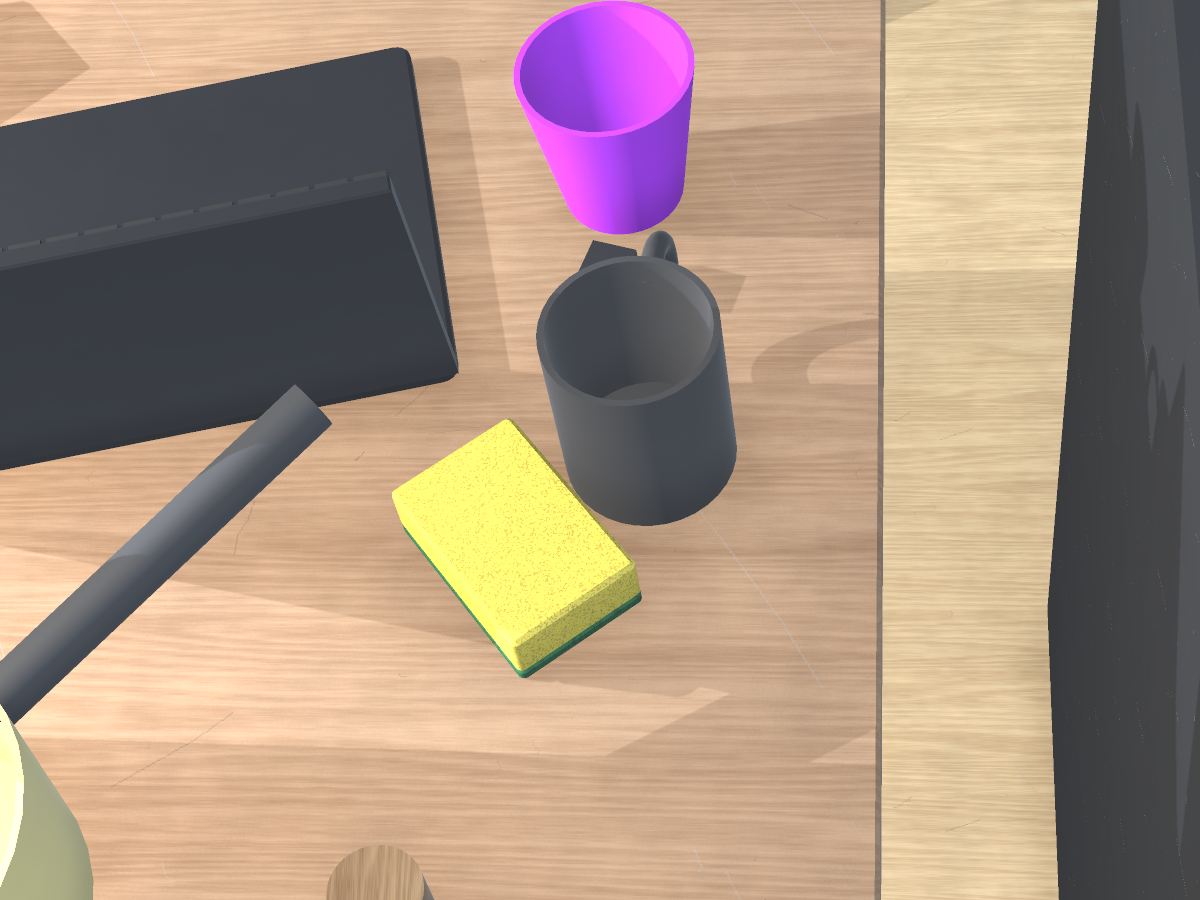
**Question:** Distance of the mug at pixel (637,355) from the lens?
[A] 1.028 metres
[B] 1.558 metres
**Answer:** [A] 1.028 metres

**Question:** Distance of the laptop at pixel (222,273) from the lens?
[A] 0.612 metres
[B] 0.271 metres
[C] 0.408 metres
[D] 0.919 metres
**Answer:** [D] 0.919 metres

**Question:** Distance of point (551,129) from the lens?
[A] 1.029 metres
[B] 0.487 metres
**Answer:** [A] 1.029 metres

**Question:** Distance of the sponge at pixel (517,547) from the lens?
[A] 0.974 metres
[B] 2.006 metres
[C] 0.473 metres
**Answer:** [A] 0.974 metres

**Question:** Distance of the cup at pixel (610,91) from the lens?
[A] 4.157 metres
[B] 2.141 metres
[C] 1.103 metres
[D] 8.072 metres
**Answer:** [C] 1.103 metres

